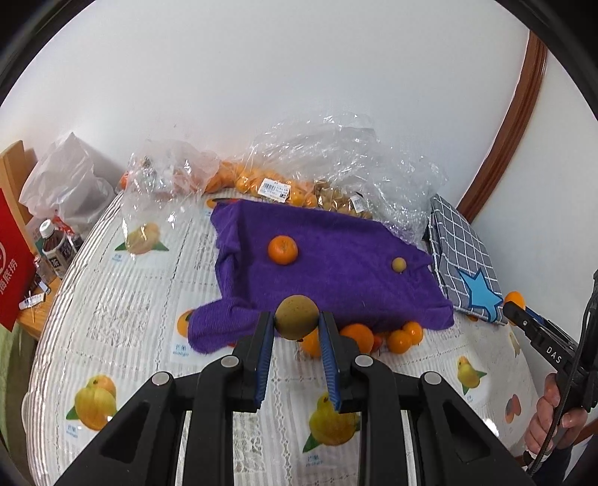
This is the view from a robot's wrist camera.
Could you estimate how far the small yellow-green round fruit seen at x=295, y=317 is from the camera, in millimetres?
roughly 119 mm
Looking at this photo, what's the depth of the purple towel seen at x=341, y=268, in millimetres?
roughly 350 mm
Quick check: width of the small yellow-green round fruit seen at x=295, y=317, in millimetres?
roughly 25 mm
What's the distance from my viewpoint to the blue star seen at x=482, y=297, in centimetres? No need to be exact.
roughly 37 cm
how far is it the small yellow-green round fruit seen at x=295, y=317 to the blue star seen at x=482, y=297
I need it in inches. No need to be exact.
roughly 19 in
